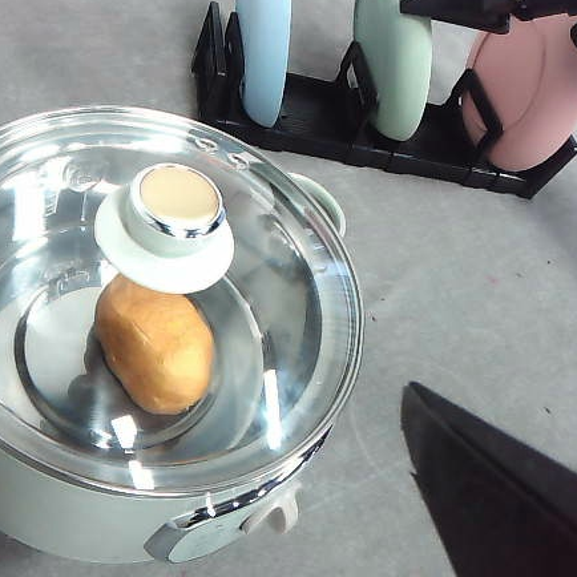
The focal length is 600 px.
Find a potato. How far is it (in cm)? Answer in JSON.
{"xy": [154, 337], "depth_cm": 34.7}
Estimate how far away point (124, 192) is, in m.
0.303
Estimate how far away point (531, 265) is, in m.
0.642
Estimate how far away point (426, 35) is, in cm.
54.2
